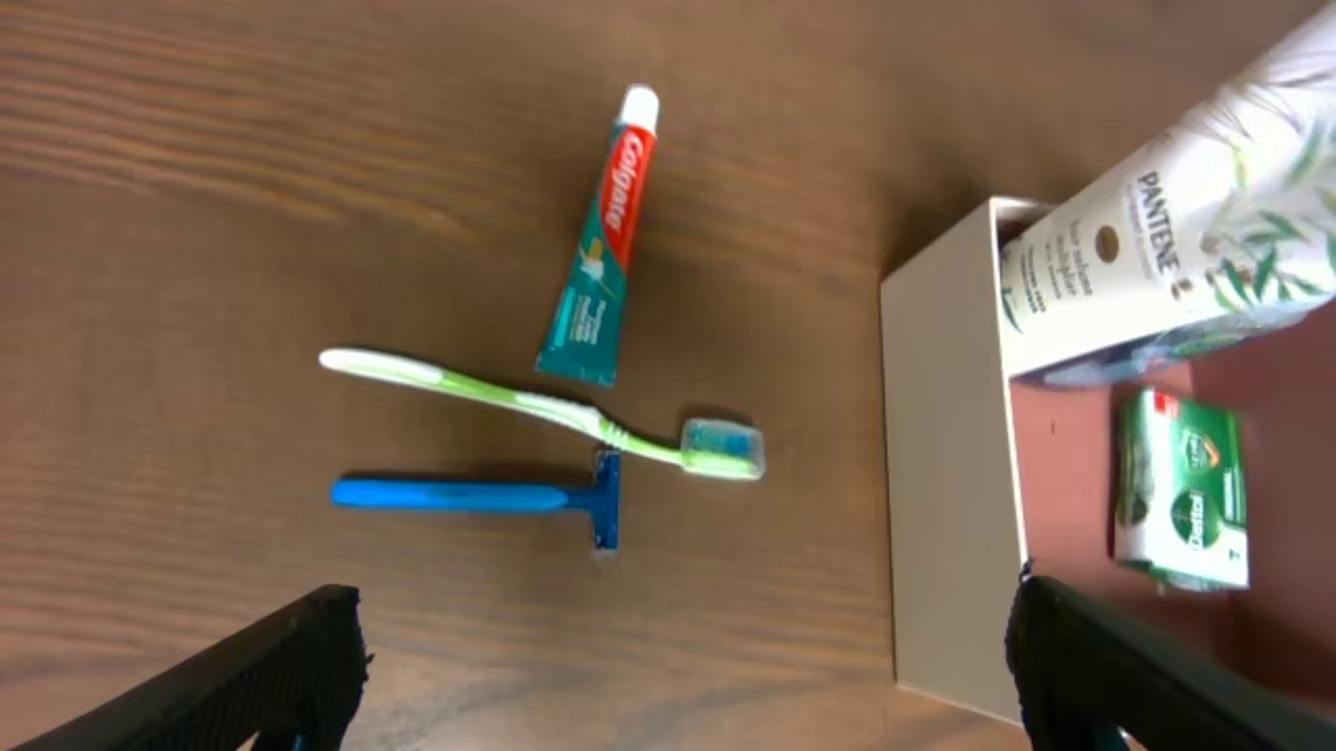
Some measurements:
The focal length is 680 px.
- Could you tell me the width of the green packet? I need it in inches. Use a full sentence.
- The green packet measures 2.2 in across.
